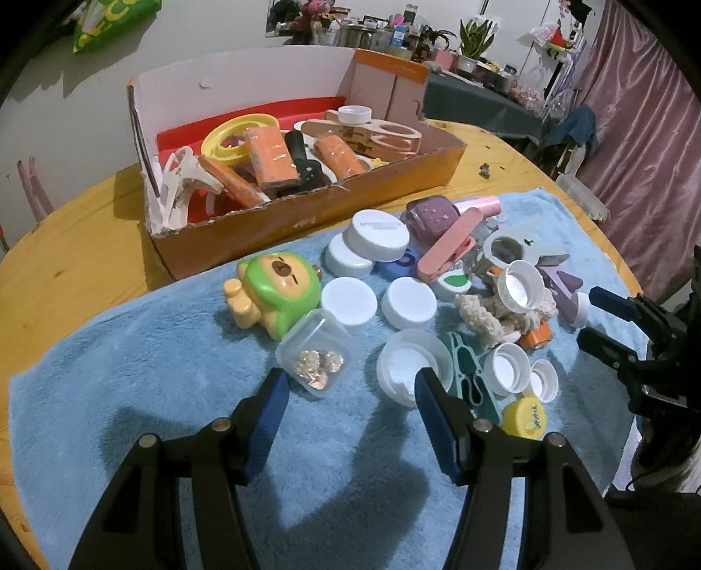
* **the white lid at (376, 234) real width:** 4 cm.
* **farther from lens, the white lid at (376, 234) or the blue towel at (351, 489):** The white lid.
